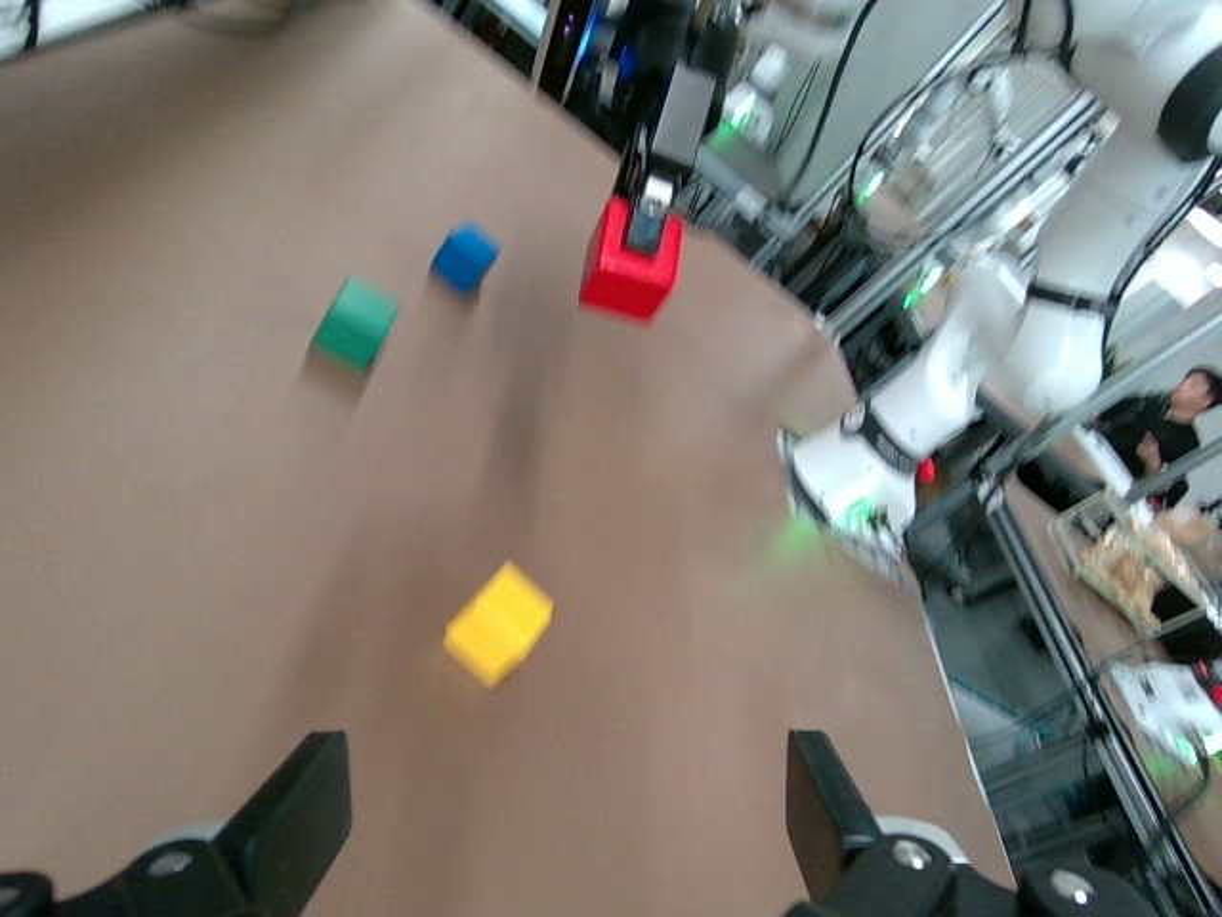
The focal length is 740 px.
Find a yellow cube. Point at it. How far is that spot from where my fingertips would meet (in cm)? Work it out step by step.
Where the fingertips would meet: pixel (570, 746), depth ≈ 16.4 cm
Yellow cube: pixel (499, 629), depth ≈ 52.9 cm
Ahead = object depth − fingertip depth = 52.9 − 16.4 = 36.5 cm
Right of the fingertips ≈ -7.4 cm
Down from the fingertips ≈ 5.4 cm
Straight-line distance = √(ahead² + right² + down²) = √(36.5² + (-7.4)² + 5.4²) = 37.6 cm
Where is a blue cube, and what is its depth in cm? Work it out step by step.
Location: (468, 253)
Edge pixels: (448, 282), (482, 231)
Size in pixels = √((482 − 448)² + (282 − 231)²) = 61 px
Physical size ≈ 6.9 cm
Depth = focal length × physical size / size in pixels = 740 × 6.9 / 61 = 83.7 cm
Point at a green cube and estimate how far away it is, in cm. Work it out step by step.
Location: (354, 329)
Edge pixels: (339, 357), (375, 288)
Size in pixels = √((375 − 339)² + (357 − 288)²) = 78 px
Physical size ≈ 7.0 cm
Depth = focal length × physical size / size in pixels = 740 × 7.0 / 78 = 66.4 cm
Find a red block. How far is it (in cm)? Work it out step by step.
Location: (625, 281)
Edge pixels: (588, 247), (677, 272)
Size in pixels = √((677 − 588)² + (272 − 247)²) = 92 px
Physical size ≈ 7.2 cm
Depth = focal length × physical size / size in pixels = 740 × 7.2 / 92 = 57.9 cm
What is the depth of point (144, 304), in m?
0.557
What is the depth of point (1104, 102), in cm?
75.6
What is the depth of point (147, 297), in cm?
56.3
